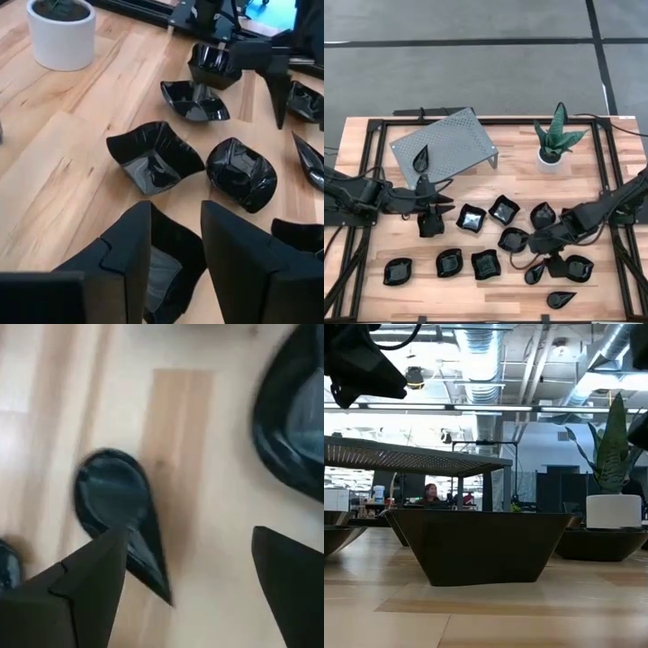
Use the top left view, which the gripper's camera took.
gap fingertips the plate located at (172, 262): 0.168 m
